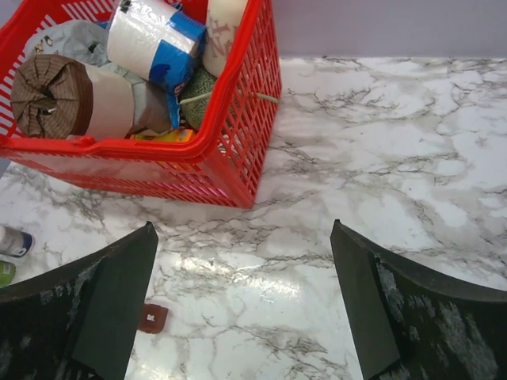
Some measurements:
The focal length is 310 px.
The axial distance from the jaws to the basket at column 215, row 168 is 159 mm.
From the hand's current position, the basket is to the left.
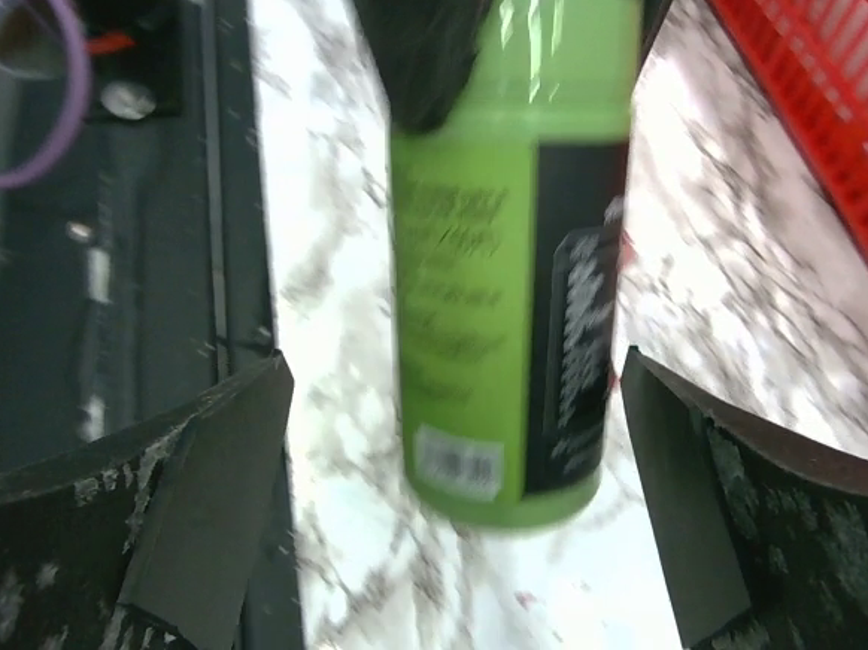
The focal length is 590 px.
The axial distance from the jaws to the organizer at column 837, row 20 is 250 mm.
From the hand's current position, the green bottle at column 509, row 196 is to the right.
